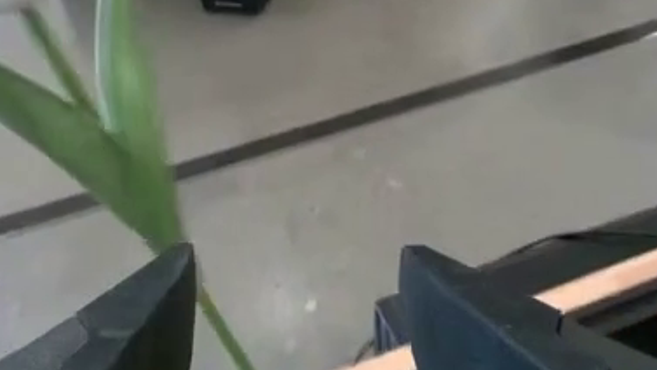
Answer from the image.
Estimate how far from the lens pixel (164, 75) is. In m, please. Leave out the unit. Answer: 1.93
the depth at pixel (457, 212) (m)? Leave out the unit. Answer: 1.48
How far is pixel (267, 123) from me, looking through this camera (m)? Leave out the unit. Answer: 1.74
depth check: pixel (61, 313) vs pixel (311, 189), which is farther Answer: pixel (311, 189)
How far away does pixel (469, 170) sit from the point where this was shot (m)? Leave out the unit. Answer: 1.58
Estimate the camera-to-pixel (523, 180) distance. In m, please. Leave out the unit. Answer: 1.54
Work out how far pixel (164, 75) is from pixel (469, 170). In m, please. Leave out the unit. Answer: 1.07
